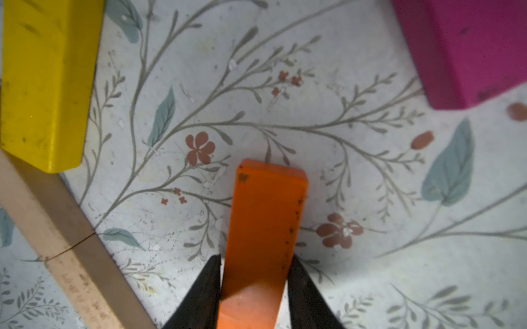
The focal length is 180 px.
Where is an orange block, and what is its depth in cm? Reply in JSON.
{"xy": [271, 186], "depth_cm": 7.5}
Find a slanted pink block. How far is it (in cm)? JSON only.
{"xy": [465, 37], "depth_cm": 5.4}
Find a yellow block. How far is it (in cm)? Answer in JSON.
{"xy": [52, 30], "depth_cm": 7.4}
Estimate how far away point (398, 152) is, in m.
0.076
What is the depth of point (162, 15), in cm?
7.9
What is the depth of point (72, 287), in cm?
10.6
